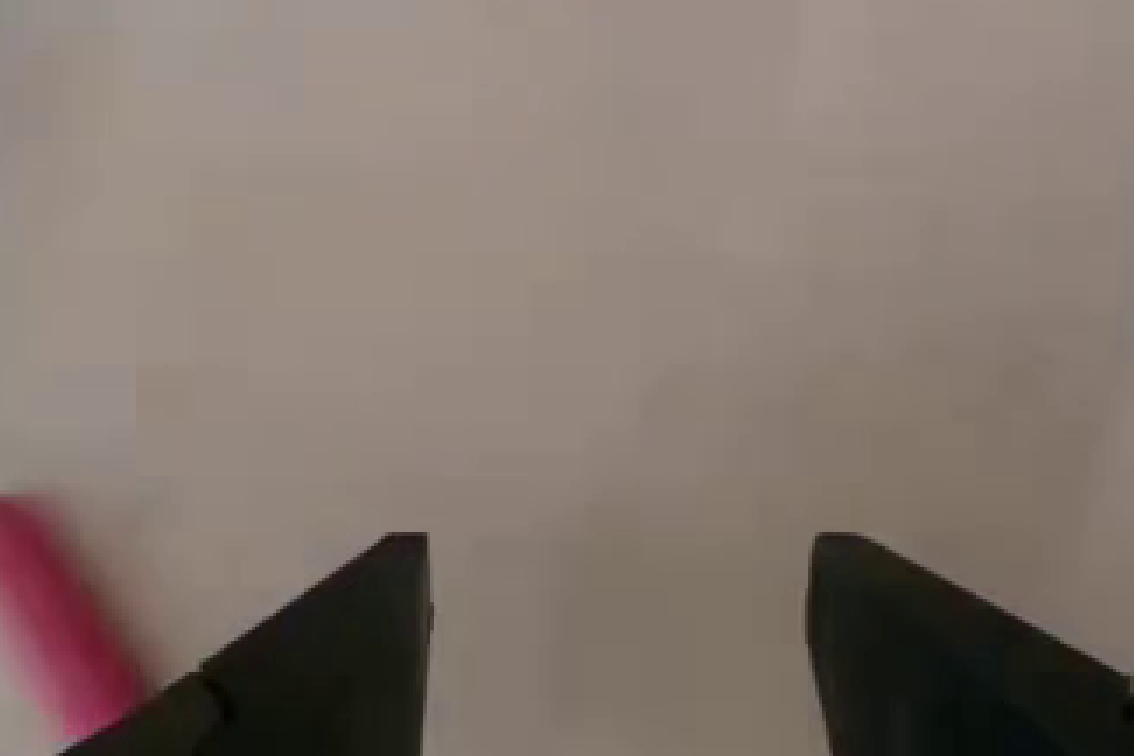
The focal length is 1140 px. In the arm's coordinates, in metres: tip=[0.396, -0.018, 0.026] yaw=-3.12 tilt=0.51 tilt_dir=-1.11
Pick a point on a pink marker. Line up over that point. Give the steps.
Pink marker: pixel (47, 617)
Where the gripper would land: (627, 569)
Gap right in the picture ≈ -0.080 m
Gap up in the picture ≈ -0.007 m
Picture right, in the arm's axes = (cos(yaw), sin(yaw)) = (cos(-3.12), sin(-3.12)) = (-1.000, -0.022)
Picture up, in the arm's axes = (-sin(yaw), cos(yaw)) = (0.022, -1.000)
Move = gap right × picture right + gap up × picture up = -0.080 × (-1.000, -0.022) + (-0.007) × (0.022, -1.000) = (0.080, 0.009) m
Goal = tip + move = (0.396, -0.018) + (0.080, 0.009) = (0.476, -0.009) m
Distance to move = √(0.080² + 0.009²) = 0.081 m
Already lined up (within 0.02 m)? 0.081 ≥ 0.02, so no
